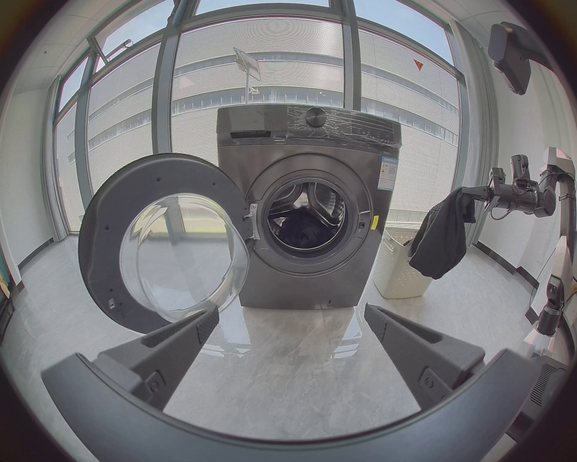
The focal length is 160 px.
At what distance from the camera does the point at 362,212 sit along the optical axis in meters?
0.51

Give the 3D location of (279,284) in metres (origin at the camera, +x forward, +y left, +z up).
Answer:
(0.636, 0.037, -0.229)

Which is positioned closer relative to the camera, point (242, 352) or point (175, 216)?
point (175, 216)

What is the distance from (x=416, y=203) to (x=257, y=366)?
185.8cm

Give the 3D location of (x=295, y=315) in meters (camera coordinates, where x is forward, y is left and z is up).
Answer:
(0.697, -0.034, -0.409)

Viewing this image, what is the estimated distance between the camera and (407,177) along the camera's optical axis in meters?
1.20

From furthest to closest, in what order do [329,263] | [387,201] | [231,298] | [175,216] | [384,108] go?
1. [384,108]
2. [329,263]
3. [387,201]
4. [231,298]
5. [175,216]

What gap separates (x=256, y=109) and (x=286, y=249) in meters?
0.49

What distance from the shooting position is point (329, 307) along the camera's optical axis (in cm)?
70.7

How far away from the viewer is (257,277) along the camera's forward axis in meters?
0.62

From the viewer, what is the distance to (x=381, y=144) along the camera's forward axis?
1.314ft

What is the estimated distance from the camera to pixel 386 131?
38.6 cm

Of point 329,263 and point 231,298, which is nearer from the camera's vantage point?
point 231,298

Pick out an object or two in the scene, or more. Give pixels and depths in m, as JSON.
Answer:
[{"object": "open door", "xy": [163, 240], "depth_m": 0.263}]

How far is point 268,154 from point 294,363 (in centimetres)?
73.6

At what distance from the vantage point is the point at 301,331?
614 mm

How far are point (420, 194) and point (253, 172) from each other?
1.70 metres

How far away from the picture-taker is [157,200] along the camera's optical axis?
9.51 inches
